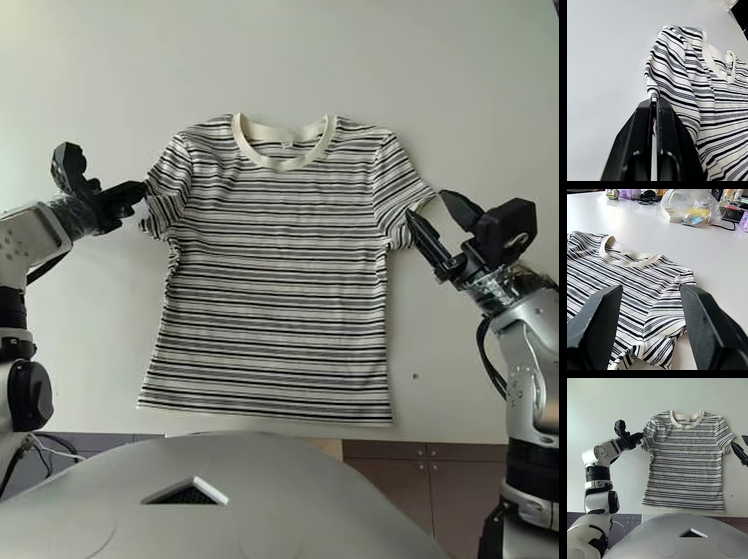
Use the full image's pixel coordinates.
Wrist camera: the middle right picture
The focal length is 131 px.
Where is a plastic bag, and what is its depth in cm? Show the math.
Location: (690, 205)
Edges: (662, 197), (720, 214)
Size in pixels = √((720 − 662)² + (214 − 197)²) = 60 px
Real size ≈ 27.3 cm
Depth = focal length × real size ÷ size in pixels = 131 × 27.3 ÷ 60 = 59.6 cm
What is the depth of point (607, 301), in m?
0.08
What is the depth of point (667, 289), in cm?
23.5
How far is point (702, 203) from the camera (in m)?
0.59
